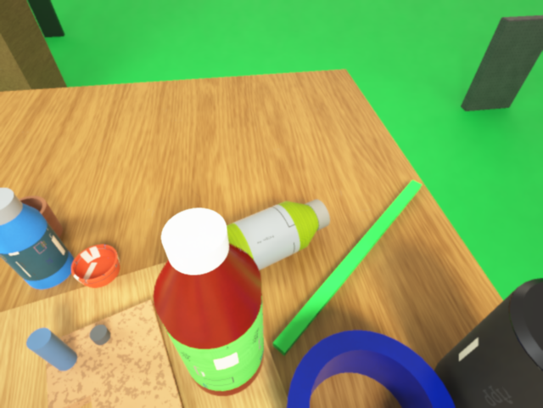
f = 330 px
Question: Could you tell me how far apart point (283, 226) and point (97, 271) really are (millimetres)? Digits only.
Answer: 185

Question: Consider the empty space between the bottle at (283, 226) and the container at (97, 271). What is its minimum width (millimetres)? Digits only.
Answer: 96

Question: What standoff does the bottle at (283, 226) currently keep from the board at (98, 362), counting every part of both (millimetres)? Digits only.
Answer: 76

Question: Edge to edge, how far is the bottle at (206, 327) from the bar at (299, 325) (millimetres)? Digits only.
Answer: 8

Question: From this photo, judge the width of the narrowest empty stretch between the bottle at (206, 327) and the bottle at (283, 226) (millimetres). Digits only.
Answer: 28

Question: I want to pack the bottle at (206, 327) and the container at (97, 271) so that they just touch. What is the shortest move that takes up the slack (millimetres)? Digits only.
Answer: 99

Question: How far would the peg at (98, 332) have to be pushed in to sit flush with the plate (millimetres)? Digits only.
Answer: 9

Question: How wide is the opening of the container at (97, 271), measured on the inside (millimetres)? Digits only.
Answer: 37

